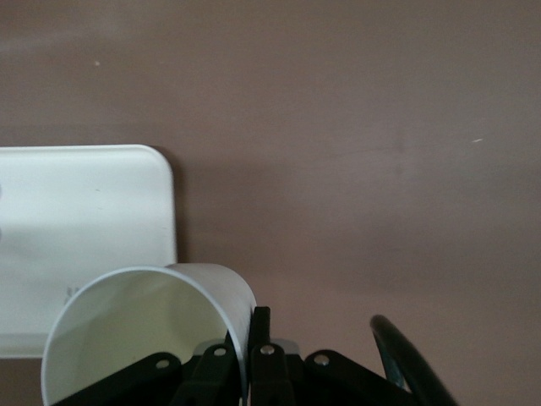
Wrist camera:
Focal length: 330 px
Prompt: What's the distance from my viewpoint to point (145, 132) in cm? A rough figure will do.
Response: The range from the camera to point (145, 132) is 33 cm.

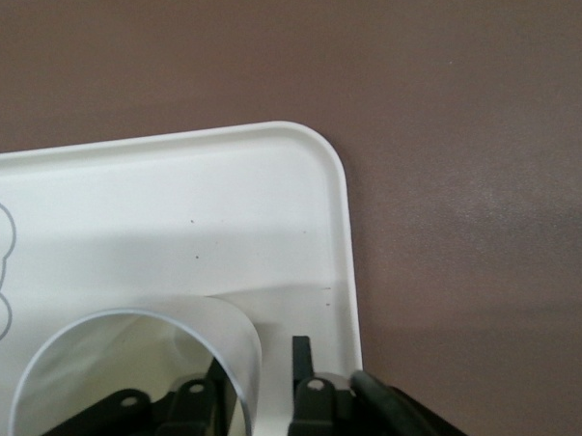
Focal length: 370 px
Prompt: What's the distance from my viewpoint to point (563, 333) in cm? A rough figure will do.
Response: The range from the camera to point (563, 333) is 18 cm.

